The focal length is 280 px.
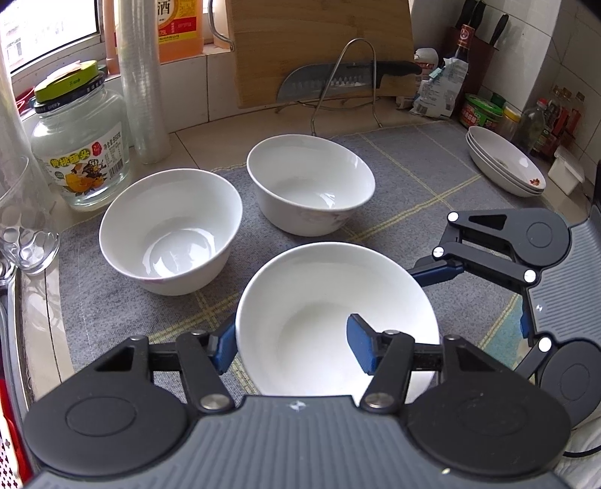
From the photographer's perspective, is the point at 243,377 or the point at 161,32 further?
the point at 161,32

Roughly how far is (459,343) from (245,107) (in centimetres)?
31.8

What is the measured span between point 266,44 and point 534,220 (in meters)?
0.325

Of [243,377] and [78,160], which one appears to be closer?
[243,377]

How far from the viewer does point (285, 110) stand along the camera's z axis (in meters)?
0.420

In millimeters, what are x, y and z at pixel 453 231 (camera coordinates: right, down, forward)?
(101, -13, 161)

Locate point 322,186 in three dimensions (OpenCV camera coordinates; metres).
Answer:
(0.025, -0.067, 0.280)

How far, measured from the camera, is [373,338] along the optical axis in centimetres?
10.7

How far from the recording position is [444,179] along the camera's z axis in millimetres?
355

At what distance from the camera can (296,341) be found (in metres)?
0.158

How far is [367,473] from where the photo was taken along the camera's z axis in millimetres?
36

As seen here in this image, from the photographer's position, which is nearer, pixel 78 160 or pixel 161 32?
pixel 78 160

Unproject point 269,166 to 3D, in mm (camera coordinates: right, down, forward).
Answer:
(-26, -79, 249)

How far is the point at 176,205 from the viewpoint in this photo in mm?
222

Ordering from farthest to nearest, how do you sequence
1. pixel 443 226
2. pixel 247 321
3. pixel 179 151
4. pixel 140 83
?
pixel 179 151
pixel 443 226
pixel 140 83
pixel 247 321

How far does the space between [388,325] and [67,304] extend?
252 mm

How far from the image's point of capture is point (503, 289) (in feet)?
0.801

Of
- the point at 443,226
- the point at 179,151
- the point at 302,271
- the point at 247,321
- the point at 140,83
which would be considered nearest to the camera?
the point at 247,321

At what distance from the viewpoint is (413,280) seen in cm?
15.4

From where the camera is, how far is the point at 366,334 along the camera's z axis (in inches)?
4.42

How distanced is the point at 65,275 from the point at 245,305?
0.195 meters

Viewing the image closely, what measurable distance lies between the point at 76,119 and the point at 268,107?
1.015ft

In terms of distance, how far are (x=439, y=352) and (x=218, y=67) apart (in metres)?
0.407
